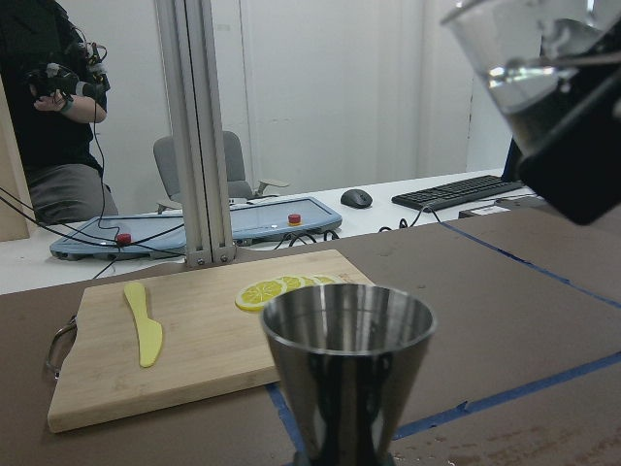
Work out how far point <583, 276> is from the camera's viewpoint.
0.578 m
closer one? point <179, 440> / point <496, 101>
point <496, 101>
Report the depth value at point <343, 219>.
1.164 m
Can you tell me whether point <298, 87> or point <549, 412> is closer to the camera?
point <549, 412>
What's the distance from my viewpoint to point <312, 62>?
2.574 m
